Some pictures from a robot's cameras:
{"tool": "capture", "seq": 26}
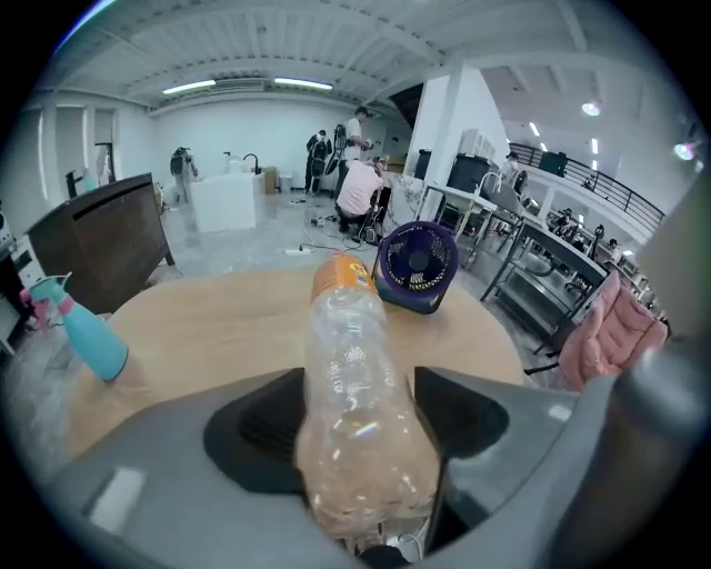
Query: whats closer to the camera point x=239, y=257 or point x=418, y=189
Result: point x=239, y=257
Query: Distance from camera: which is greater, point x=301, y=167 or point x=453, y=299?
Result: point x=301, y=167
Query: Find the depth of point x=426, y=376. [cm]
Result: about 8.0 centimeters
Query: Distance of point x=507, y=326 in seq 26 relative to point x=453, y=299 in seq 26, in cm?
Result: about 118.1 centimeters
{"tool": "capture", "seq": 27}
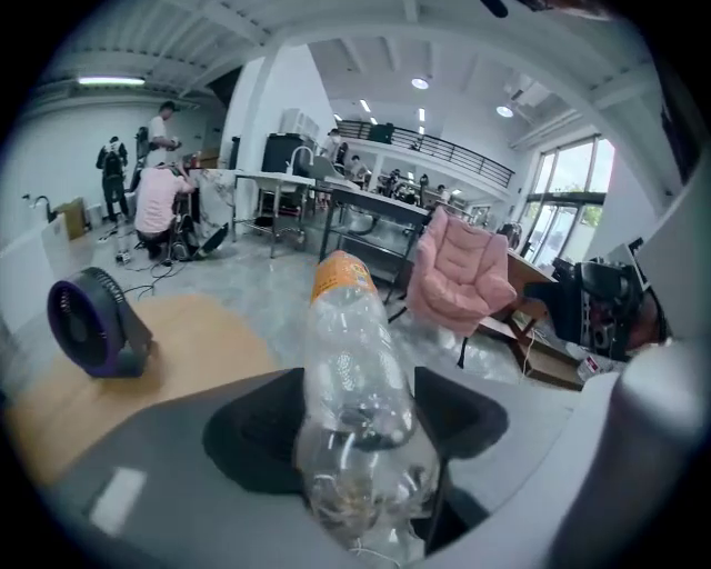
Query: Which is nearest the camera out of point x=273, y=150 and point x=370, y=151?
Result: point x=273, y=150
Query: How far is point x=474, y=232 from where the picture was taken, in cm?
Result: about 110.1 centimeters
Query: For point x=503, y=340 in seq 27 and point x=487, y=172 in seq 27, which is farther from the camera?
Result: point x=487, y=172 in seq 27
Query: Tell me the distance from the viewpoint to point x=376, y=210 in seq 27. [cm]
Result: about 108.3 centimeters
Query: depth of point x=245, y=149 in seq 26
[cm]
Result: about 300.3 centimeters
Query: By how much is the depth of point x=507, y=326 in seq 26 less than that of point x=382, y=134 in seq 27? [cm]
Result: 405.9 centimeters
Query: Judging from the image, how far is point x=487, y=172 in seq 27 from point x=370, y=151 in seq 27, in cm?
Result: about 454.9 centimeters
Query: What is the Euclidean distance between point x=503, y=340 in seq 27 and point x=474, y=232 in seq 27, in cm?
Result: about 113.2 centimeters
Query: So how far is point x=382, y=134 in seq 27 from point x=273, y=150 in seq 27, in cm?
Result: about 592.1 centimeters
